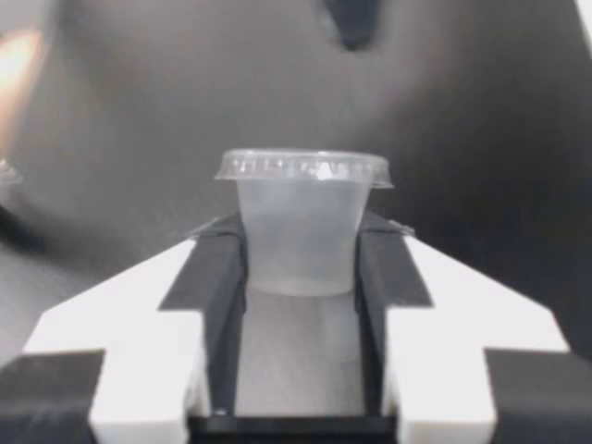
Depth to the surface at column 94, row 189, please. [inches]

The surface at column 94, row 189 sits about 12.5 in away.

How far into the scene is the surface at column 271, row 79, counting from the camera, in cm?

It's 30.7 cm away.

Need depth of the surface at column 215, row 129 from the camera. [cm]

Around 30.4 cm.

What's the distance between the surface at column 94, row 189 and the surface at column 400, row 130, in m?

Around 0.166 m.

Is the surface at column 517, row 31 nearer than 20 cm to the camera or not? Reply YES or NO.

NO.

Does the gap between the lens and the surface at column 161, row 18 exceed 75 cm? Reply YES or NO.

NO.

